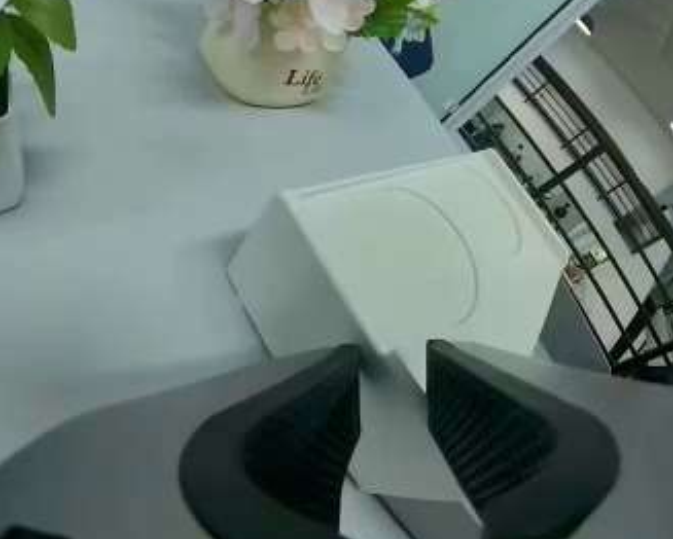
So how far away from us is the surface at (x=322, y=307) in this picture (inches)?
4.9 inches
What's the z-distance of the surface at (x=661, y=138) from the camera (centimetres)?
258.8 centimetres
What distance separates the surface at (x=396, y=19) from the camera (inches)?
7.0 inches
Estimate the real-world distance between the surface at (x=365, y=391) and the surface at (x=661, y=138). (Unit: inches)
208.3 inches
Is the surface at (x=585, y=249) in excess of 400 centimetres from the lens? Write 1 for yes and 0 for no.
0
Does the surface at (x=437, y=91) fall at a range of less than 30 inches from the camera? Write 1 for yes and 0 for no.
0
